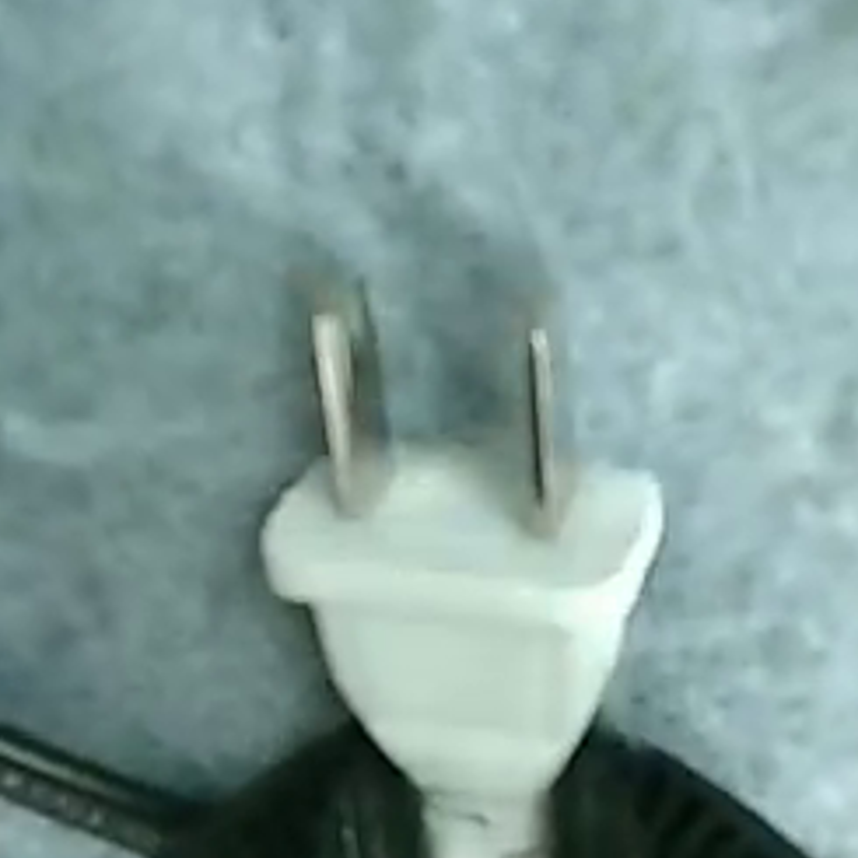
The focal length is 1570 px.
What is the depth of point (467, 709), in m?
0.101
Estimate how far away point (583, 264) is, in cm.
10.0
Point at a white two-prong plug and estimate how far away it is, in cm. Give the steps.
Position in the image: (464, 593)
Endpoints: (272, 588), (612, 671)
Span in pixels = sqrt((612 - 272)^2 + (671 - 588)^2) = 350 px
Actual span: about 2.2 cm
Distance from the camera = focal length * actual span / span in pixels = 1570 * 2.2 / 350 = 9.9 cm
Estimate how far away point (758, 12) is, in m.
0.093
